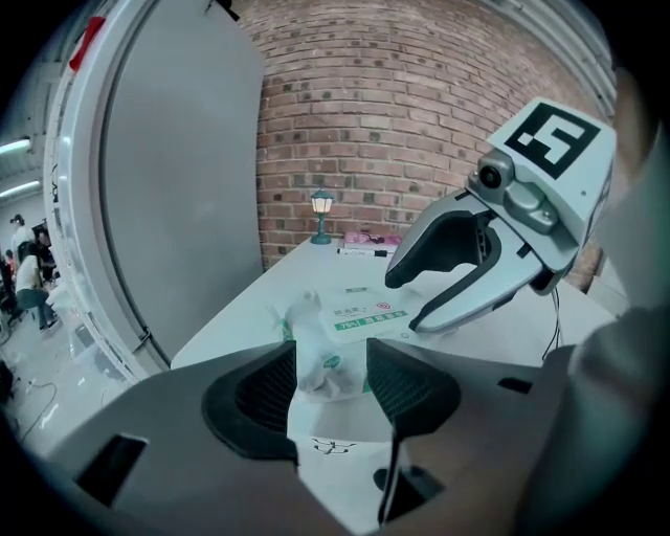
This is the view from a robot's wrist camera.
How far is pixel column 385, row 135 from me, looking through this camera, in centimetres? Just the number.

47.4

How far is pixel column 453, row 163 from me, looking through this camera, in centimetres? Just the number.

47.5

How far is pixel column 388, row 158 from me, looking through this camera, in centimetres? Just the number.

50.7

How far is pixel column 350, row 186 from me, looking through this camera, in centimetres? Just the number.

56.3

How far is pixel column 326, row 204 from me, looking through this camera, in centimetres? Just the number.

50.2

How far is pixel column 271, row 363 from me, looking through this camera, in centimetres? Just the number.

6.4

